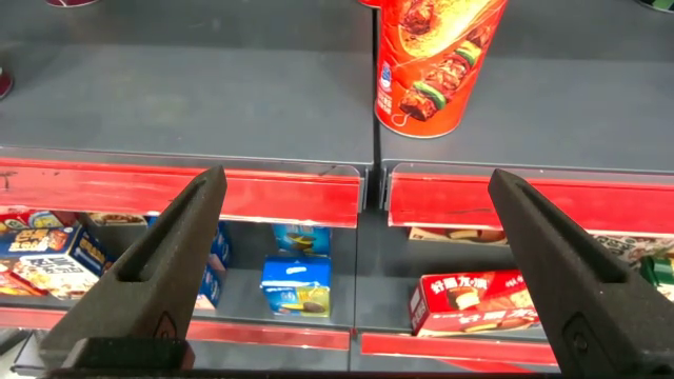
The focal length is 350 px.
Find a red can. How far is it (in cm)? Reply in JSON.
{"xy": [436, 37], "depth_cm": 19.0}
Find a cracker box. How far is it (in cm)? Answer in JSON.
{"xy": [469, 301], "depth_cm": 43.6}
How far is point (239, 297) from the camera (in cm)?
51.6
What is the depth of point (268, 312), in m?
0.502
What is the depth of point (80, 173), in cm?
24.4
